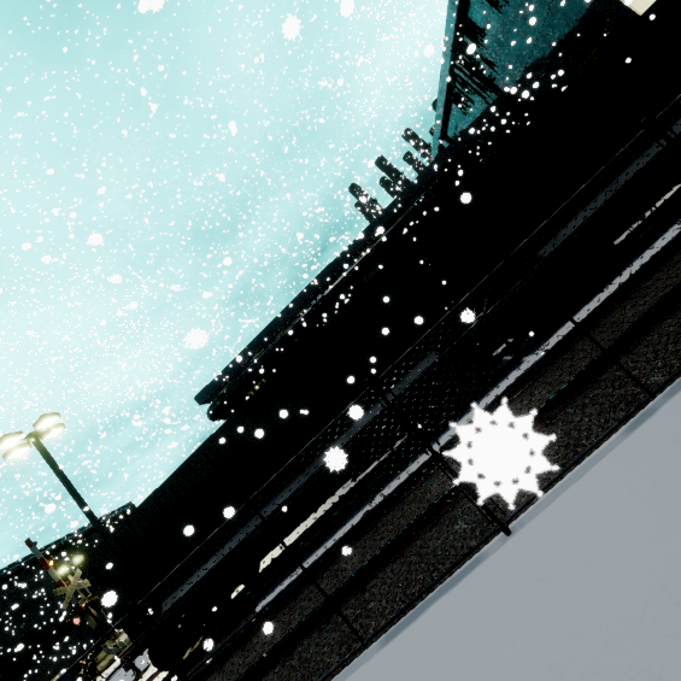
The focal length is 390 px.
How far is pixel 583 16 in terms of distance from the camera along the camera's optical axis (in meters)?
18.3

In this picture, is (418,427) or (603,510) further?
(418,427)

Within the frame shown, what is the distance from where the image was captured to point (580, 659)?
7.90 ft

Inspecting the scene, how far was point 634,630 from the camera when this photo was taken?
2.30 meters

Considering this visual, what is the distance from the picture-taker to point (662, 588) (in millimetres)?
2365

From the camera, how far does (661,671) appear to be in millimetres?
2057

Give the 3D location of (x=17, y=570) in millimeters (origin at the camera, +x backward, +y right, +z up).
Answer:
(-40980, -33669, -23982)

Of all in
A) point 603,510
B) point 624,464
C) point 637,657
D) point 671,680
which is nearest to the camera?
point 671,680

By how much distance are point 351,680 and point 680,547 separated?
3.61 m

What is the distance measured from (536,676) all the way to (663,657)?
2.64 feet

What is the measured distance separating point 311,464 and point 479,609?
6.84 metres

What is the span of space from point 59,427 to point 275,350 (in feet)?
44.4

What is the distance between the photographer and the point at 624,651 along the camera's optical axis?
2.25 metres

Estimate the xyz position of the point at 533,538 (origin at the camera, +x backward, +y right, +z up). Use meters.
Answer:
(-3.77, 1.89, -1.93)

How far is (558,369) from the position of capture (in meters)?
6.82

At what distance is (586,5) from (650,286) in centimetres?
1963

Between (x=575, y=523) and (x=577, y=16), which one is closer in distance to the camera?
(x=575, y=523)

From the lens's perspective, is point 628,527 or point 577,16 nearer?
point 628,527

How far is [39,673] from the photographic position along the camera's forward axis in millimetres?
37751

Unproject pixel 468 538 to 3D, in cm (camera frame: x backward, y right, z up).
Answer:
(-462, 153, -236)

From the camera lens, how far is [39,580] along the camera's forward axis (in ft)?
142

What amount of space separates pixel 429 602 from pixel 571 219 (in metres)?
8.78

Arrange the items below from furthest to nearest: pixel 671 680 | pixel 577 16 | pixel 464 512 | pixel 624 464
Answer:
pixel 577 16 > pixel 464 512 > pixel 624 464 > pixel 671 680
